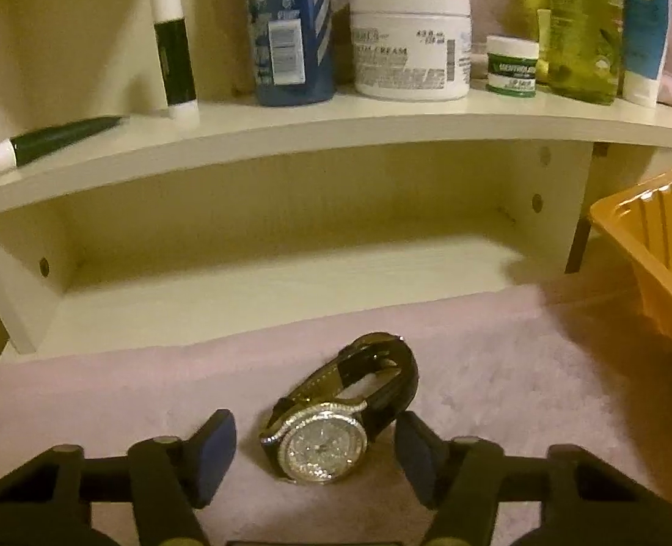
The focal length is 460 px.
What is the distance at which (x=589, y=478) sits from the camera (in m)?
0.07

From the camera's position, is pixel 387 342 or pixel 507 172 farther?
pixel 507 172

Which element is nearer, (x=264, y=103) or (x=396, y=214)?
(x=264, y=103)

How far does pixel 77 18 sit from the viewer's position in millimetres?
208

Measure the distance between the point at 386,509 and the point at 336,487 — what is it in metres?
0.02

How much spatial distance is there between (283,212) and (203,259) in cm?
6.2

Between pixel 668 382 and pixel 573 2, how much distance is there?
21.5 cm

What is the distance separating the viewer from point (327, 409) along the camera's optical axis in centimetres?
14.3

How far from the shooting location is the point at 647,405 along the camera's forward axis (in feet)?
0.54

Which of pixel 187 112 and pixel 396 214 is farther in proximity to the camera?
pixel 396 214

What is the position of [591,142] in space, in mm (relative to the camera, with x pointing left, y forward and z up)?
(-141, 217, 74)

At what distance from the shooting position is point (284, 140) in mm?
187

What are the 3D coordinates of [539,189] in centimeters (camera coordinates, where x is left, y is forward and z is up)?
(-13.5, 27.9, 5.7)

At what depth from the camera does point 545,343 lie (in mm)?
201

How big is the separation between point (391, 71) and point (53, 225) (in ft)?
0.74

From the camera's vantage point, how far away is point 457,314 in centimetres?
22.2

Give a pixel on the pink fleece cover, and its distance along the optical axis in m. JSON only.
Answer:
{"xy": [511, 386], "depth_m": 0.181}

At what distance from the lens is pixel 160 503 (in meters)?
0.07
